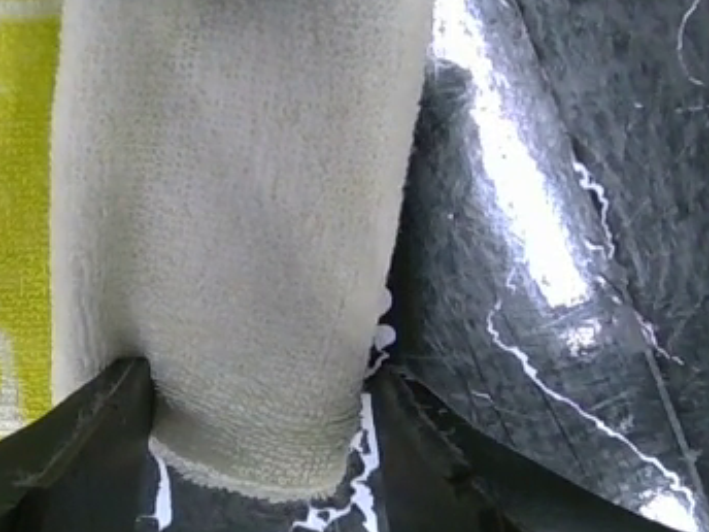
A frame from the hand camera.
How far is the surface at (491, 458) to the surface at (233, 440), in cm? 5.9 cm.
is the surface at (491, 458) closer than 6 cm to the camera
Answer yes or no. No.
Depth to the surface at (514, 215), please. Give it in cm. 14.6 cm.
How far back from the lens is the surface at (233, 440), in cm? 14.5 cm.
What's the camera's distance to the surface at (159, 429), in cm? 14.6 cm.
Can you estimate how far the surface at (159, 429) is from the surface at (304, 450), in cm? 2.7 cm.
Looking at this photo, what's the depth of the surface at (662, 11), in cm? 13.5 cm.
